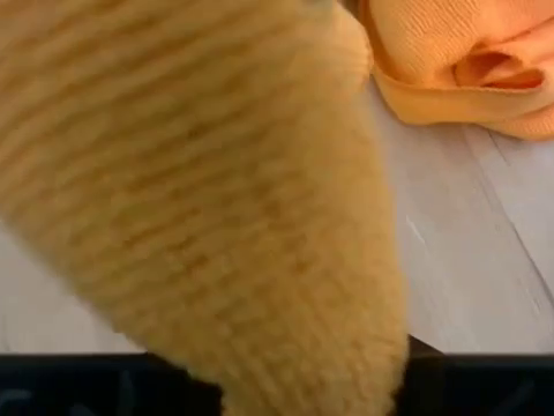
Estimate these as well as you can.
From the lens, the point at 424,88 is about 8.3 inches away.
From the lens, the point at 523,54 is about 8.0 inches away.
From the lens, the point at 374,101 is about 9.4 inches away.
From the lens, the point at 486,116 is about 8.1 inches away.
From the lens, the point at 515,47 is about 8.0 inches away.
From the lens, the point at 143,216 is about 2.2 inches away.
